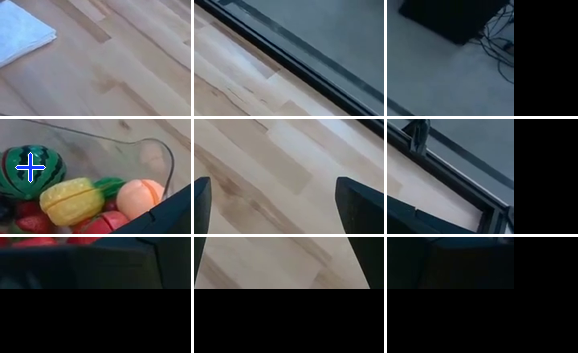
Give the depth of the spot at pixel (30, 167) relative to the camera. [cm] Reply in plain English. Looks like 26.8 centimetres.
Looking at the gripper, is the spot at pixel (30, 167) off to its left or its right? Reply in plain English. Left, no doubt.
